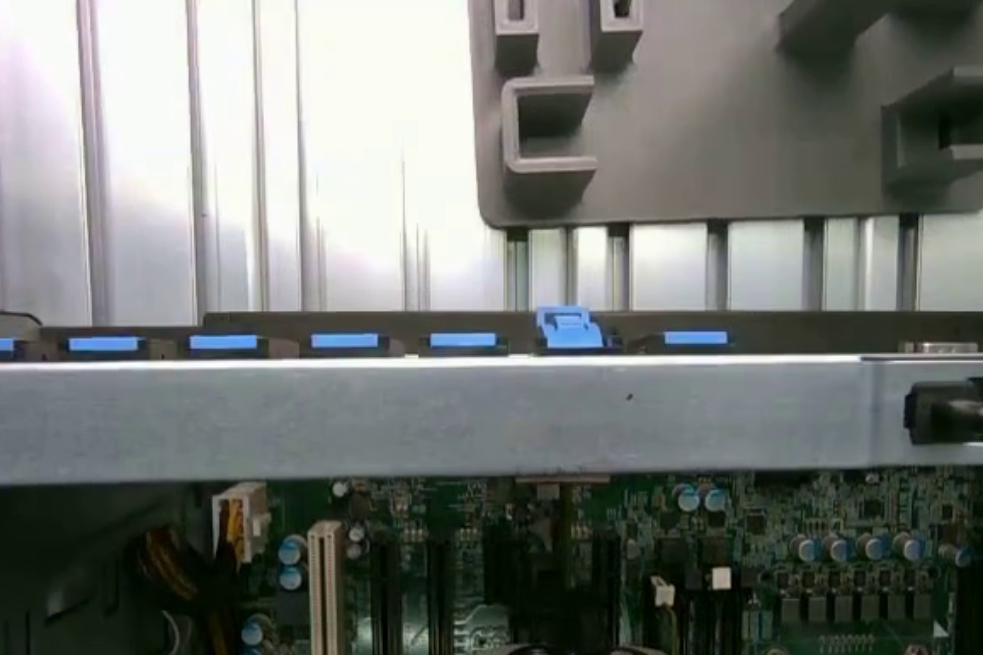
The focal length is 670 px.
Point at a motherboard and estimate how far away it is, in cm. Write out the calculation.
Position in the image: (820, 575)
Edge pixels: (240, 601), (954, 585)
Size in pixels = √((954 − 240)² + (601 − 585)²) = 714 px
True size ≈ 27.4 cm
Depth = focal length × true size / size in pixels = 670 × 27.4 / 714 = 25.7 cm
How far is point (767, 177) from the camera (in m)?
0.26
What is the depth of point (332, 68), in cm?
25.5
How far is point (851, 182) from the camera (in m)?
0.26
